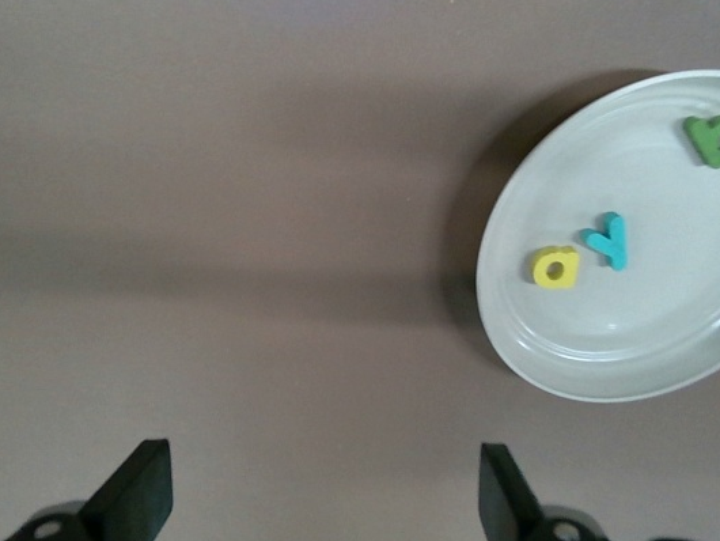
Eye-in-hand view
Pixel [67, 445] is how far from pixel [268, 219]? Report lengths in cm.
roughly 21.0 centimeters
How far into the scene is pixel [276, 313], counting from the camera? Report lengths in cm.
roughly 31.1 centimeters
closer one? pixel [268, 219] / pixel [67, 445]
pixel [268, 219]
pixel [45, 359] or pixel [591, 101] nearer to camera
pixel [591, 101]
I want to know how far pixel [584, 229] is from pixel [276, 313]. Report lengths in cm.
roughly 18.4 centimeters
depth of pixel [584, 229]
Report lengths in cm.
roughly 29.5 centimeters
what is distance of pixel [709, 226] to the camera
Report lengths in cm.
roughly 30.1 centimeters
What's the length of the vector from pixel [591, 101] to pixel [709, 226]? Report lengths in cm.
roughly 11.0 centimeters
